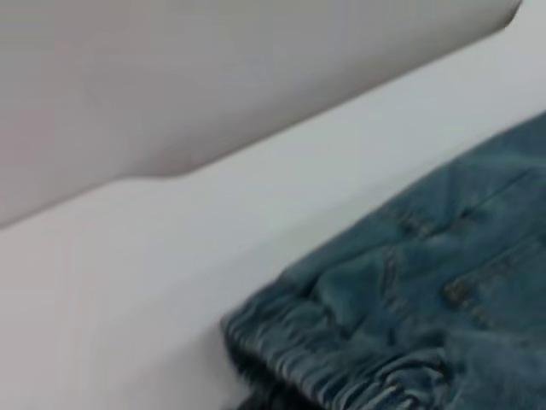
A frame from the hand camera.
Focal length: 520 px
> At what distance from the camera does the surface at (87, 325) appear (centimeters)?
Roughly 33.4 cm.
> I need to know which is nearer the camera, the surface at (192, 114) or the surface at (109, 63).
The surface at (109, 63).
> Need depth of the surface at (210, 313) from the camera. Give it in centimeters.
Roughly 33.0 cm.
> How far into the scene is the surface at (159, 259), counting from the camera (centimeters)?
Roughly 35.7 cm.
> How far is the surface at (159, 259) to the surface at (109, 63) (centimeters)?
Roughly 13.1 cm.
> How far does the camera sit from the surface at (46, 289) (centimeters)?
Roughly 35.1 cm.
